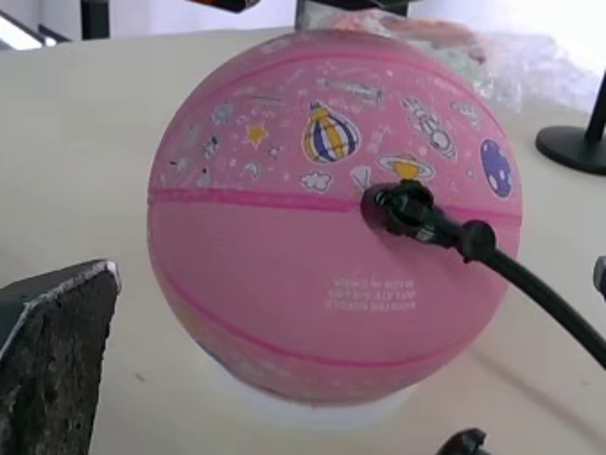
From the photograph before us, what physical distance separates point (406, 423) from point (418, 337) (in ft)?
0.26

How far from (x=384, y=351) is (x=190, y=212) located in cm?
9.7

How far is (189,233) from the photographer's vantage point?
0.29 m

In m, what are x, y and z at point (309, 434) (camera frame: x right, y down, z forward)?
(0.003, 0.099, 0.334)

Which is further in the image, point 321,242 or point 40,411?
point 321,242

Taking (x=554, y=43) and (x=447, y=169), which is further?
(x=554, y=43)

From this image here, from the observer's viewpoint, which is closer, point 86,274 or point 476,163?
point 86,274

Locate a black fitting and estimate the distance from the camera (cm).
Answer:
(400, 208), 24.9 cm

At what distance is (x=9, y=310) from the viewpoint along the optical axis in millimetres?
73

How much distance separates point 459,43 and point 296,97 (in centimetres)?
54.9

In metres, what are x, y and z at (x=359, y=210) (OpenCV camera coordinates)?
(0.022, -0.007, 0.268)

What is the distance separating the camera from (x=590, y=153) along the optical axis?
0.66 metres

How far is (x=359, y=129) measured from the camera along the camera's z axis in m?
0.28

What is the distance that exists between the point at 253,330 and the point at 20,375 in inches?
8.59

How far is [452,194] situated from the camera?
280mm

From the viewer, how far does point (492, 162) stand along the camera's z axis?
0.30 meters

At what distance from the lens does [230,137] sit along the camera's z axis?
283 mm

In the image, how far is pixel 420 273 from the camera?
0.28 m
